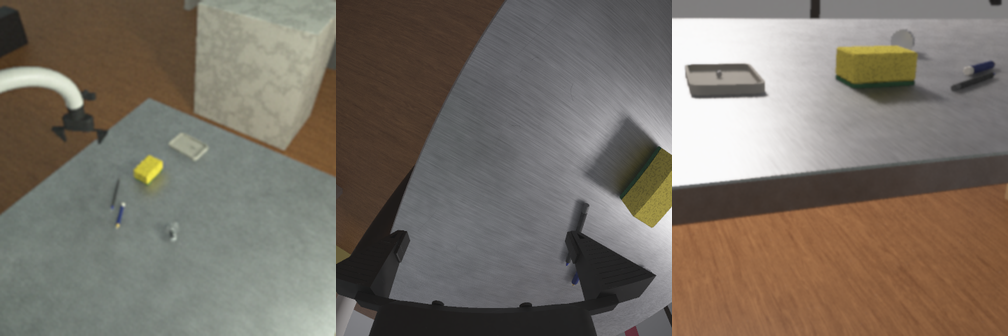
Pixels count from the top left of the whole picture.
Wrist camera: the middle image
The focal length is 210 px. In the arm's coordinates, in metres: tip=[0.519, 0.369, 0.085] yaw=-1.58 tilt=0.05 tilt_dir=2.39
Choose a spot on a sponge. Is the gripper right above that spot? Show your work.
Sponge: at (656, 187)
Where the gripper would land: (493, 162)
Offset right in the image: about 0.184 m
Offset up in the image: about -0.008 m
Image right, in the arm's axes = (cos(yaw), sin(yaw)) = (cos(-1.58), sin(-1.58)) = (-0.009, -1.000)
Image up, in the arm's axes = (-sin(yaw), cos(yaw)) = (1.000, -0.009)
Move = offset right * image right + offset up * image up = 0.184 * (-0.009, -1.000) + (-0.008) * (1.000, -0.009) = (-0.010, -0.184) m
Target = tip + move = (0.519, 0.369) + (-0.010, -0.184) = (0.509, 0.185) m
Length of the move = sqrt((-0.010)^2 + (-0.184)^2) = 0.184 m
Lined up (within 0.02 m)? 0.184 >= 0.02, so no
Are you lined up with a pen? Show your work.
Pen: at (579, 226)
Where the gripper would land: (493, 162)
Offset right in the image: about 0.114 m
Offset up in the image: about -0.087 m
Image right, in the arm's axes = (cos(yaw), sin(yaw)) = (cos(-1.58), sin(-1.58)) = (-0.009, -1.000)
Image up, in the arm's axes = (-sin(yaw), cos(yaw)) = (1.000, -0.009)
Move = offset right * image right + offset up * image up = 0.114 * (-0.009, -1.000) + (-0.087) * (1.000, -0.009) = (-0.088, -0.113) m
Target = tip + move = (0.519, 0.369) + (-0.088, -0.113) = (0.431, 0.256) m
Length of the move = sqrt((-0.088)^2 + (-0.113)^2) = 0.143 m
Lined up (within 0.02 m)? 0.143 >= 0.02, so no
